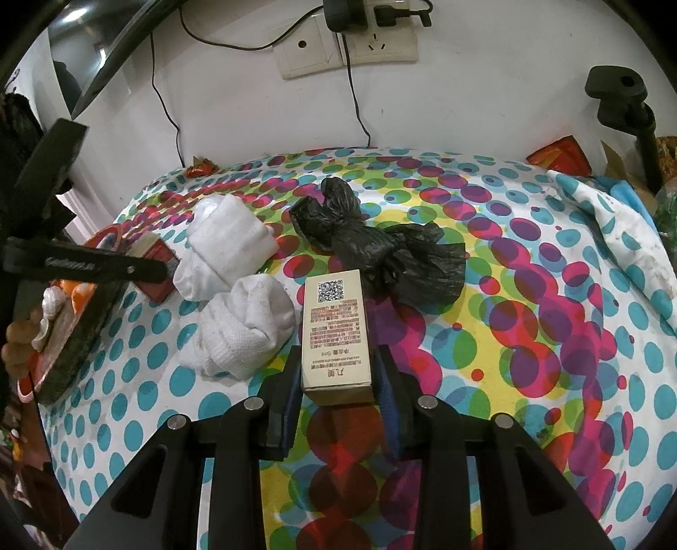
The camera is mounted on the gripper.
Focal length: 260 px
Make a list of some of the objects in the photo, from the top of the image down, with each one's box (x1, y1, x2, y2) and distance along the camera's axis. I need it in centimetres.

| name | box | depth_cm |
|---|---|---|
| black plastic bag | [290, 178, 465, 305] | 13.9 |
| white cloth | [173, 195, 278, 301] | 16.1 |
| white cloth | [179, 274, 295, 380] | 11.8 |

